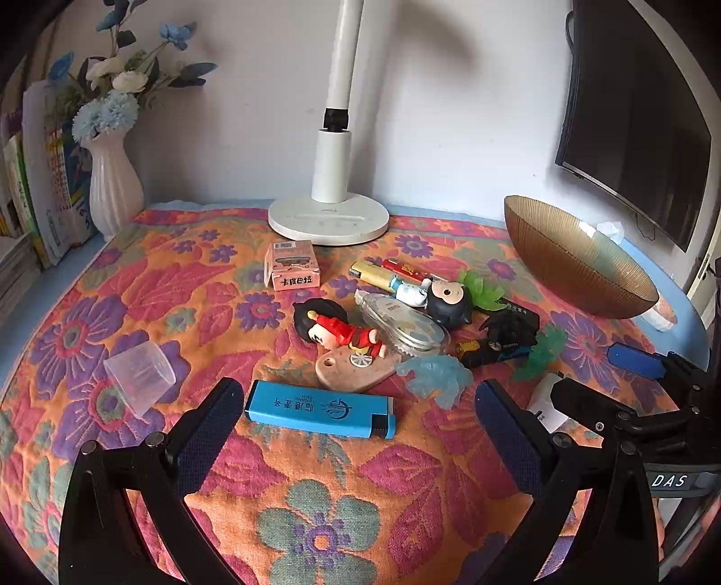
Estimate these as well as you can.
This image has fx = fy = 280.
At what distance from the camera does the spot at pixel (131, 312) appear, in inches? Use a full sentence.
The spot at pixel (131, 312) is at a depth of 7.0 in.

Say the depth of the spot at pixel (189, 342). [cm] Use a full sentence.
The distance from the camera to the spot at pixel (189, 342) is 17.2 cm.

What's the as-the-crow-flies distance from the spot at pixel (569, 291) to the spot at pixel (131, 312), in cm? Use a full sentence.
The spot at pixel (569, 291) and the spot at pixel (131, 312) sit about 42.1 cm from each other.

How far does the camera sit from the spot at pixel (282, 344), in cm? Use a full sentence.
Along the camera's viewing axis, the spot at pixel (282, 344) is 18.6 cm out.

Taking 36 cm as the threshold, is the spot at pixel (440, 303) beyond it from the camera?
No.

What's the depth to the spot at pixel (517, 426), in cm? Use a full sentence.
The spot at pixel (517, 426) lies at roughly 7.1 cm from the camera.

